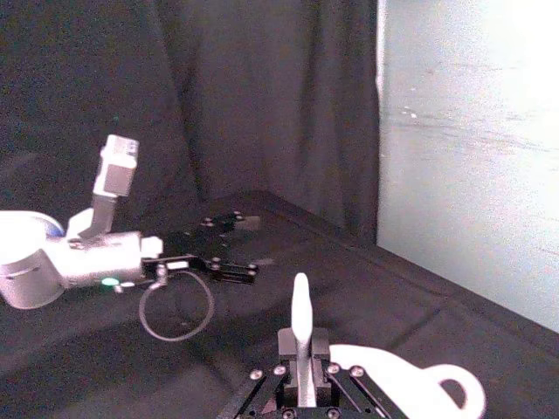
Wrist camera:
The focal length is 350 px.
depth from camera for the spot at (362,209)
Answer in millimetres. The camera is separated from the spot at (362,209) by 992 millimetres.
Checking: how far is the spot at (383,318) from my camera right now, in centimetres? The camera is separated from the spot at (383,318) by 45.6 centimetres.
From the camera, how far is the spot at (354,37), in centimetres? In camera coordinates, the spot at (354,37) has a depth of 82.8 centimetres.
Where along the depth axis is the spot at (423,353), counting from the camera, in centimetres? From the viewpoint of this photo, the spot at (423,353) is 39.8 centimetres away.
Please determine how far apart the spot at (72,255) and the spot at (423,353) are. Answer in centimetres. Measured in 3D, the distance from the spot at (72,255) to the spot at (423,353) is 40.7 centimetres.
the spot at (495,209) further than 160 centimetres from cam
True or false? False
